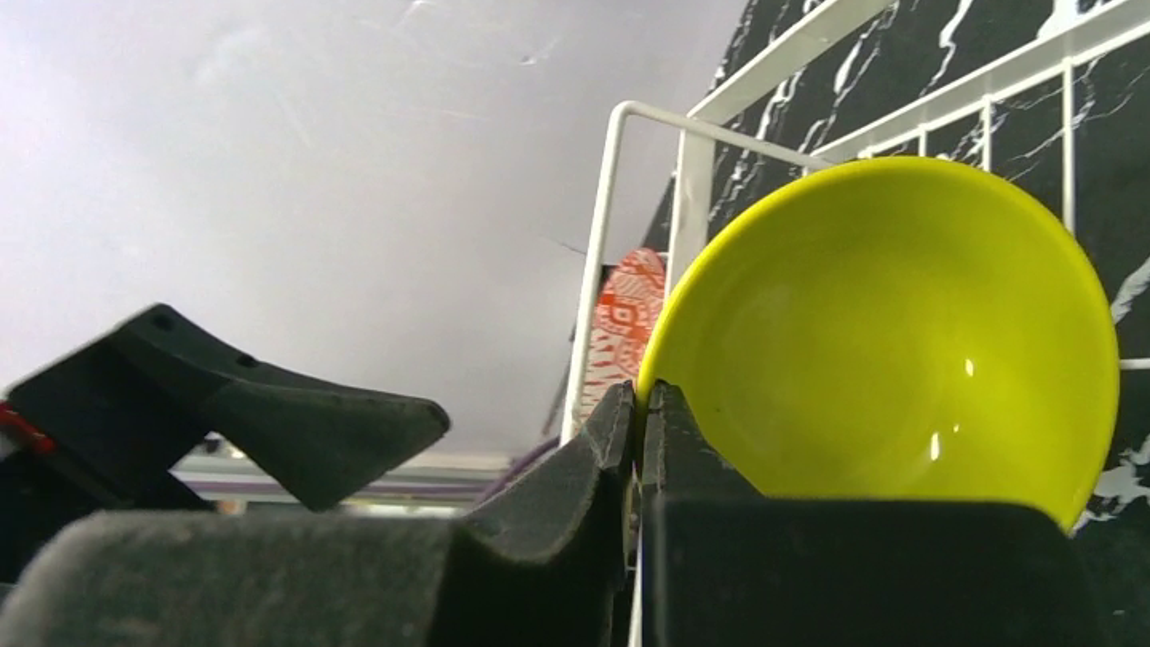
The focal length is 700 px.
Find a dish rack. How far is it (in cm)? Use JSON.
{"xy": [1141, 10], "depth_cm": 16.6}
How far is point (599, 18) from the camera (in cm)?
49.0
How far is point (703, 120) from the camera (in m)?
0.251
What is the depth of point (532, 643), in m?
0.055
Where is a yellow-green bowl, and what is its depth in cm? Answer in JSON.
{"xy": [882, 342], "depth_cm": 18.0}
